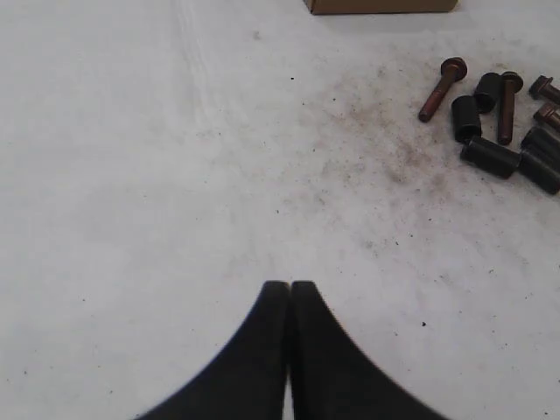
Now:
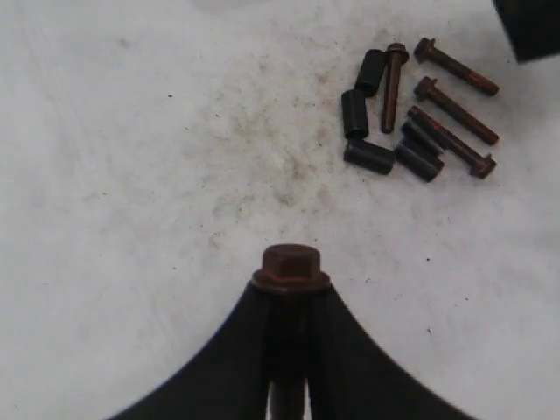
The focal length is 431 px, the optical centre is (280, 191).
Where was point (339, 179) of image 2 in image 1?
[455, 173]
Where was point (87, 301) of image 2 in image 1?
[184, 219]
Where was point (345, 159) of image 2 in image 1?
[461, 158]
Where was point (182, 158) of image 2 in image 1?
[296, 124]
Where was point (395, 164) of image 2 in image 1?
[516, 173]
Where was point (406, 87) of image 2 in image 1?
[521, 115]
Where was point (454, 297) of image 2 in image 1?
out of view
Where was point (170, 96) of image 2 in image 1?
[292, 78]
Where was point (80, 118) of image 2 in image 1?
[209, 78]
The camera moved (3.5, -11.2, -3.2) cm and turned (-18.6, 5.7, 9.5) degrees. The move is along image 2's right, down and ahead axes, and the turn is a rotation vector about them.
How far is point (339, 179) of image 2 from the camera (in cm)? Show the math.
Same point in image 1: (455, 173)
Lens distortion: small
Without the rotation = (455, 173) rotated by (18.6, -5.7, -9.5) degrees = (401, 2)
Disparity in y = 2 - 179 = -177 px
Pixels from centre = 2 - 191 = -189 px
Depth = (focal length * move down - pixels from centre * move ahead) / disparity = (431 * (-11.2) - (-189) * (-3.2)) / (-177) = (-4827.2 - 604.8) / (-177) = -5432 / (-177) = 30.7 cm
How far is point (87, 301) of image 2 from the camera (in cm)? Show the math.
Same point in image 1: (184, 219)
Lens distortion: small
Without the rotation = (184, 219) rotated by (18.6, -5.7, -9.5) degrees = (129, 96)
Disparity in y = 96 - 301 = -205 px
Pixels from centre = 96 - 191 = -95 px
Depth = (focal length * move down - pixels from centre * move ahead) / disparity = (431 * (-11.2) - (-95) * (-3.2)) / (-205) = (-4827.2 - 304) / (-205) = -5131.2 / (-205) = 25.0 cm
